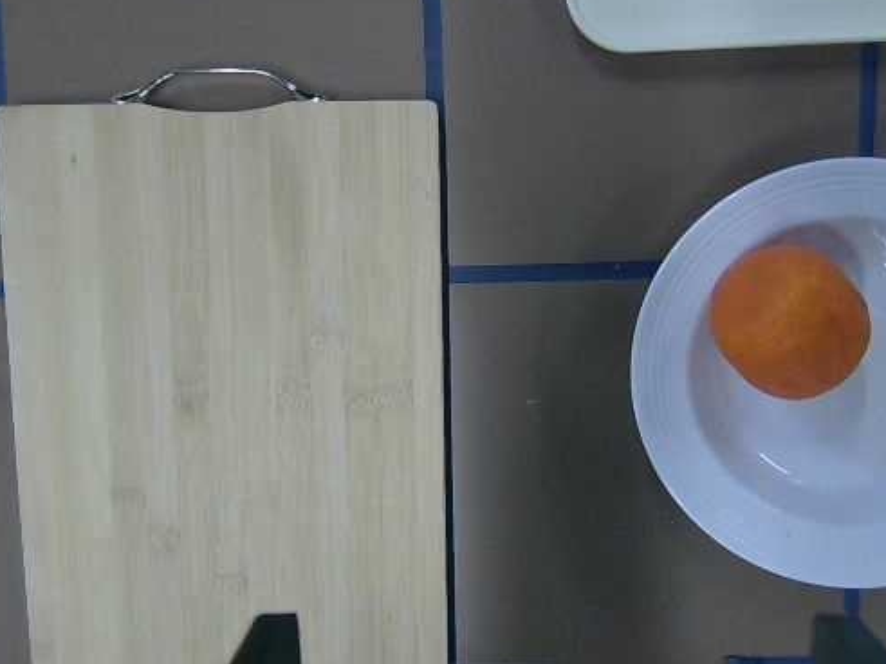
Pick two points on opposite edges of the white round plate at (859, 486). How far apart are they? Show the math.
Actual size ≈ 23.6 cm
Edge pixels: (839, 159), (839, 585)
Size in the image = 585 - 159 = 426 px
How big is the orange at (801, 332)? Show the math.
Actual size ≈ 8.3 cm
Edge pixels: (733, 264), (846, 378)
Size in the image = sqrt((846 - 733)^2 + (378 - 264)^2) = 161 px
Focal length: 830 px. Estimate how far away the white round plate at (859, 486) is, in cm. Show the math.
Depth = focal length * actual size / size in the image = 830 * 23.6 / 426 = 46.0 cm
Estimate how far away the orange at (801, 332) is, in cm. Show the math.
Depth = focal length * actual size / size in the image = 830 * 8.3 / 161 = 42.8 cm
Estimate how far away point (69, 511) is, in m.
0.48
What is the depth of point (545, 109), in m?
0.47
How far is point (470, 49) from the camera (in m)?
0.46
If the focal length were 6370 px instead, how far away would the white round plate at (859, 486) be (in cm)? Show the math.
Depth = focal length * actual size / size in the image = 6370 * 23.6 / 426 = 352.9 cm
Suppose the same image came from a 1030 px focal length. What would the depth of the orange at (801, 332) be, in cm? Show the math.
Depth = focal length * actual size / size in the image = 1030 * 8.3 / 161 = 53.1 cm
